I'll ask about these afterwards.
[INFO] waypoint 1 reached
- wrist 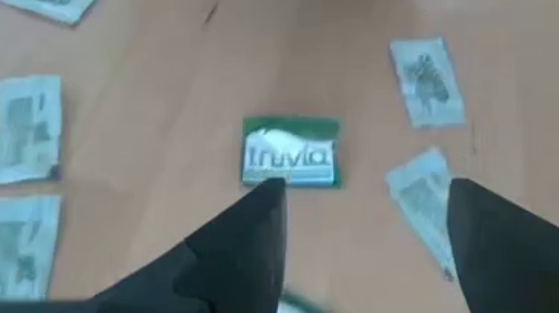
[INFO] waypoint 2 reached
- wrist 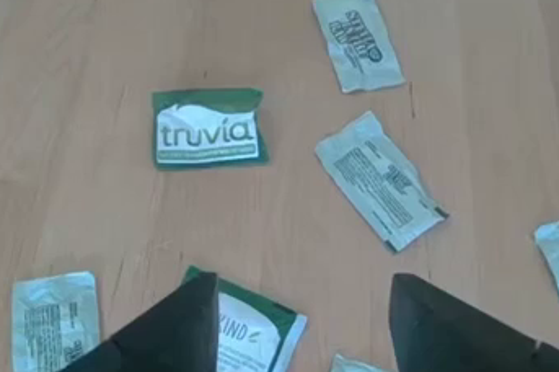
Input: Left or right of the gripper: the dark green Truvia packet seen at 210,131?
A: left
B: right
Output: A
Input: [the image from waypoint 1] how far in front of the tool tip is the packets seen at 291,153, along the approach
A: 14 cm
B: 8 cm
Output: A
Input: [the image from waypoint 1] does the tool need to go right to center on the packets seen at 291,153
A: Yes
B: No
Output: B
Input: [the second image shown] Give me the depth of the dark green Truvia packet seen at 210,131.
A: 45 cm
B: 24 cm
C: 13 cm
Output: B
